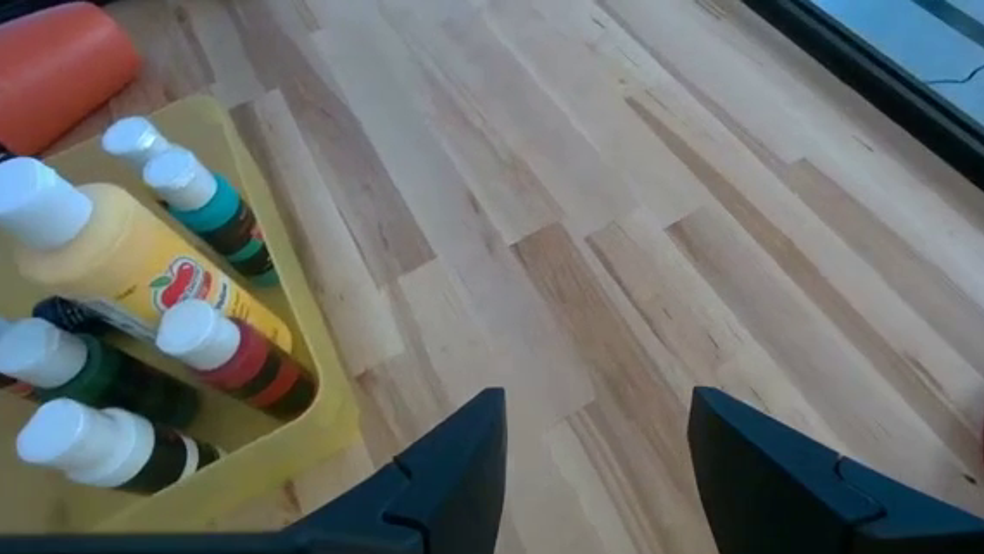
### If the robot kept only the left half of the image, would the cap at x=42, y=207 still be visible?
Yes

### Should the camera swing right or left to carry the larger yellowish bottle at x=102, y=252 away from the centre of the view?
Right

